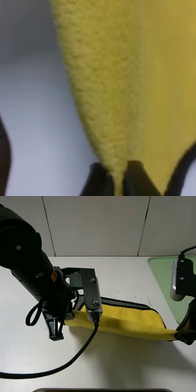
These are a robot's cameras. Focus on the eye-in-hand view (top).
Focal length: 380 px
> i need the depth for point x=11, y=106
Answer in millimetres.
262 millimetres.
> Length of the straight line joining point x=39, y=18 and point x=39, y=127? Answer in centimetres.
7.4 centimetres.
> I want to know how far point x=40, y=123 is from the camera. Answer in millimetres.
265 millimetres.
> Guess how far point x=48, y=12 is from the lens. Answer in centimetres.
25.3 centimetres.
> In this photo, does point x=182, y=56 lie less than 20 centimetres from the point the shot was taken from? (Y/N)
N.
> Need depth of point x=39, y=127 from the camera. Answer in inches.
10.5 inches.
